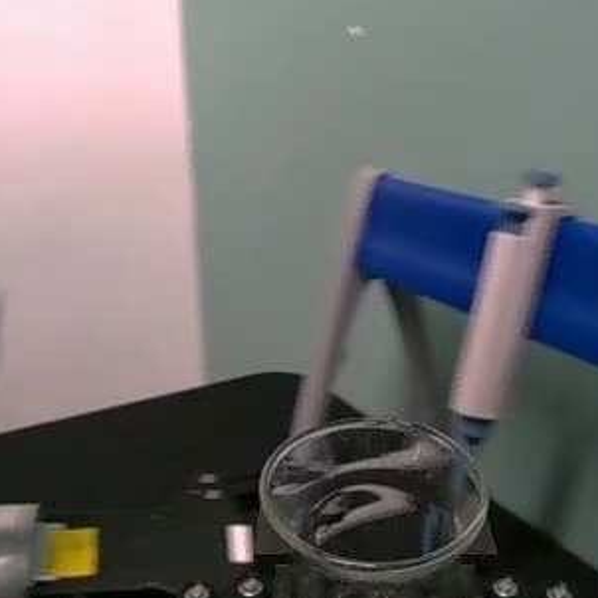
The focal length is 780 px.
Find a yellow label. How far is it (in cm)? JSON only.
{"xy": [74, 547], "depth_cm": 35.3}
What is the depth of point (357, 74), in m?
0.70
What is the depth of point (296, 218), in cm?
84.2
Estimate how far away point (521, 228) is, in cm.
40.6
